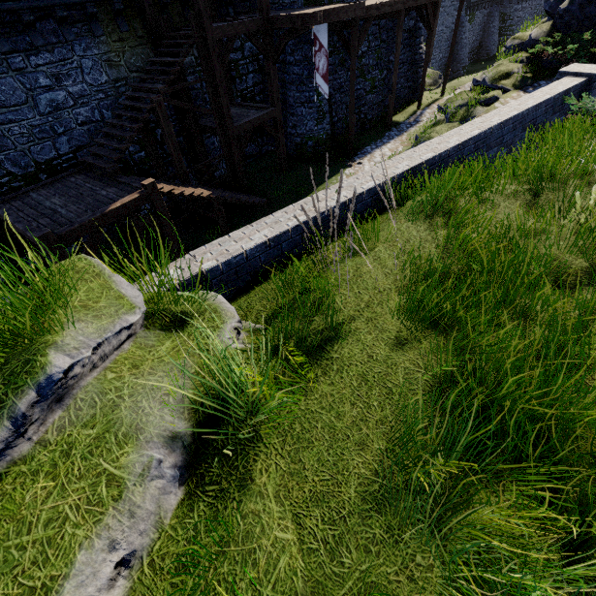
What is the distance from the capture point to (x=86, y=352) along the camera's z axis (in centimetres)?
203

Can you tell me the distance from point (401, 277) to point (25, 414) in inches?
130

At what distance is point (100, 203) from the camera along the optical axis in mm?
8693

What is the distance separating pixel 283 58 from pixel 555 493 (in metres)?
19.2

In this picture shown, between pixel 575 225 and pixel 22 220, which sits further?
pixel 22 220

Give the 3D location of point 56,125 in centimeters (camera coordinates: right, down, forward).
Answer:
(-850, -608, 1090)

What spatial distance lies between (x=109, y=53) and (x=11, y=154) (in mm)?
5032

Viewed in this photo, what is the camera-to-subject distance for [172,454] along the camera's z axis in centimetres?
206

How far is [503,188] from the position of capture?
4.32 metres

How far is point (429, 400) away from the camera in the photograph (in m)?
2.35

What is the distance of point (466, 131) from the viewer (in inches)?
248

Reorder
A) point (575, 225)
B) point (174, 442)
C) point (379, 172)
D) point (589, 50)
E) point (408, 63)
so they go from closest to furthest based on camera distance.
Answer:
point (174, 442)
point (575, 225)
point (379, 172)
point (589, 50)
point (408, 63)

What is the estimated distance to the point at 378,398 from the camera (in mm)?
2408

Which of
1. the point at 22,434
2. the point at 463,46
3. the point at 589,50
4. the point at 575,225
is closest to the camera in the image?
the point at 22,434

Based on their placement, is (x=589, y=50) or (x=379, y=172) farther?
(x=589, y=50)

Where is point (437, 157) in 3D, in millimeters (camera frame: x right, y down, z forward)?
(2570, -2585, 5717)

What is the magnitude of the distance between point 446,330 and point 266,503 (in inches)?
80.9

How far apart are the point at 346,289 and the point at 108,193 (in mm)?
8887

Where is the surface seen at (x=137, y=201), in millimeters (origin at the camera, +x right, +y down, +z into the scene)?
(-4541, -2740, 8752)

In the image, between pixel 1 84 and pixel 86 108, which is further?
pixel 86 108

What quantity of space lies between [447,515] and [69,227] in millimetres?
9384

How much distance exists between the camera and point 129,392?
2.14 meters

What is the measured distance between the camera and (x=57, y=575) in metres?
1.47
